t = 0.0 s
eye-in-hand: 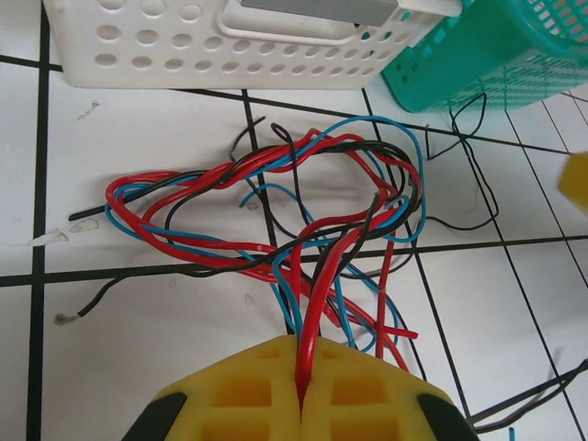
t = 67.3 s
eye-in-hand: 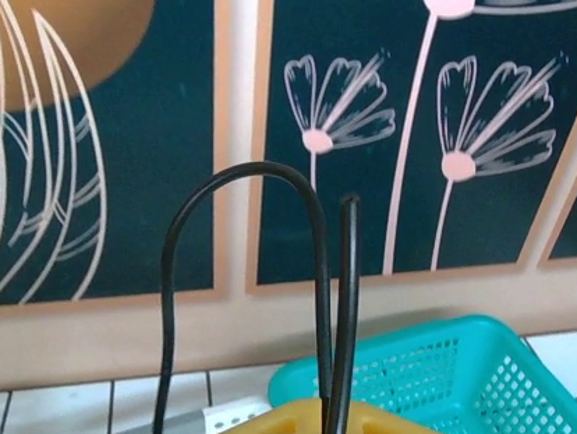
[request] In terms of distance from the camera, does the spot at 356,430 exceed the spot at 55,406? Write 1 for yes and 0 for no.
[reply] 0
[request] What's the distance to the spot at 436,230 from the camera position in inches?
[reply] 22.6 inches
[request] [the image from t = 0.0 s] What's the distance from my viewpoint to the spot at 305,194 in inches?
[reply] 8.2 inches
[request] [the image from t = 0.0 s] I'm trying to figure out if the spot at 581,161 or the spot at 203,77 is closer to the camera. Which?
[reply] The spot at 581,161
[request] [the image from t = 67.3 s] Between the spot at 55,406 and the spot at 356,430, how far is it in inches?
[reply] 22.3 inches
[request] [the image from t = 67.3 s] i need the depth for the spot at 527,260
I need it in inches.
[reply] 24.9 inches
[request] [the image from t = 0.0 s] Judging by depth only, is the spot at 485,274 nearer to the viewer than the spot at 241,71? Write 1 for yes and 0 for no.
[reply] 0
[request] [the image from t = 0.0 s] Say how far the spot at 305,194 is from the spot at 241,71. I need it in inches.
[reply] 3.0 inches
